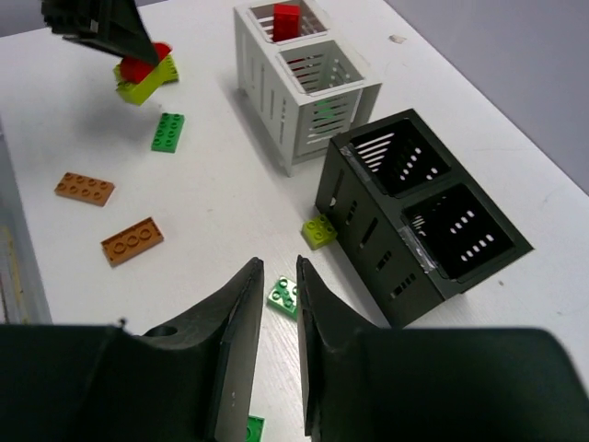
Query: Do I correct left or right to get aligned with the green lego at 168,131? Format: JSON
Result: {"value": "left"}
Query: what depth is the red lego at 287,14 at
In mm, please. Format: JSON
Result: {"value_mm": 430}
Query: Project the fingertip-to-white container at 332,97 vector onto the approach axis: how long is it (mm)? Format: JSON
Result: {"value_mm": 277}
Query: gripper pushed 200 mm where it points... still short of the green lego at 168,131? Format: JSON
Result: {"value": true}
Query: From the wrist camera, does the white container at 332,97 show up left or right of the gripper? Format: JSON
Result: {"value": "right"}
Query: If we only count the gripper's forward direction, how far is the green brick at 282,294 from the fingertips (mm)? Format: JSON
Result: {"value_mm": 113}
